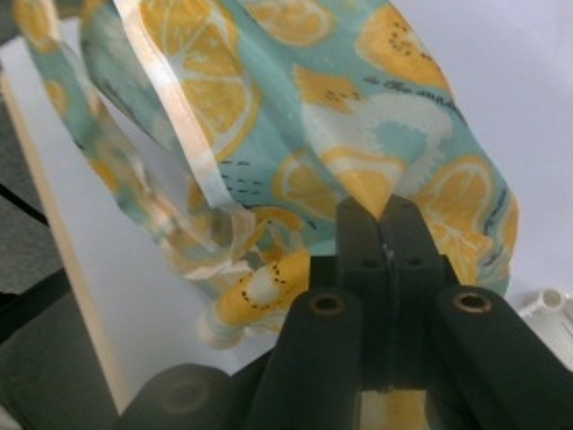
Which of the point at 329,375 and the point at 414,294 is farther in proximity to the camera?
the point at 414,294

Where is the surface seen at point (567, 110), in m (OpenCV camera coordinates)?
(0.232, -0.086, 0.344)

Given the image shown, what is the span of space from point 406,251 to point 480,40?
363 mm

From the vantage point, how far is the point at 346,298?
0.072 metres

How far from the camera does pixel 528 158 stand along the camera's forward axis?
344mm

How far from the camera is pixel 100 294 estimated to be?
400mm

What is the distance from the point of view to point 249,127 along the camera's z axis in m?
0.115

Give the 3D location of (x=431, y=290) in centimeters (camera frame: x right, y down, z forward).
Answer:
(2.6, 1.4, 7.9)

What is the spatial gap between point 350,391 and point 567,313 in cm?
32.1

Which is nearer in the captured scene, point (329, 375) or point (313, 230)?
point (329, 375)

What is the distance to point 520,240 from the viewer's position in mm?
332

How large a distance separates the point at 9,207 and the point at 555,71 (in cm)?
128.5

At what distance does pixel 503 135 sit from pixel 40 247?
1155 millimetres

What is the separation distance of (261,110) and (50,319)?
52.9 centimetres

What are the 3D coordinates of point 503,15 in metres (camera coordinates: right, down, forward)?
(0.192, -0.177, 0.374)

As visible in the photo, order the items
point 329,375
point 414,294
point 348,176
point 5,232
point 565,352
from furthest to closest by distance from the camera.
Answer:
1. point 5,232
2. point 565,352
3. point 348,176
4. point 414,294
5. point 329,375

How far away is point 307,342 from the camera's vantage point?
2.51 inches

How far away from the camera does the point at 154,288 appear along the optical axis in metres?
0.391

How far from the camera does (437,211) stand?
0.134 m

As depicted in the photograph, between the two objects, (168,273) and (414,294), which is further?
(168,273)

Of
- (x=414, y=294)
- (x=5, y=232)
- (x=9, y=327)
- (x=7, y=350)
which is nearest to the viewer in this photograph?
(x=414, y=294)

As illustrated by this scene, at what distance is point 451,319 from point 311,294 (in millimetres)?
23

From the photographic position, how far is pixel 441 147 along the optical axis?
0.410 ft
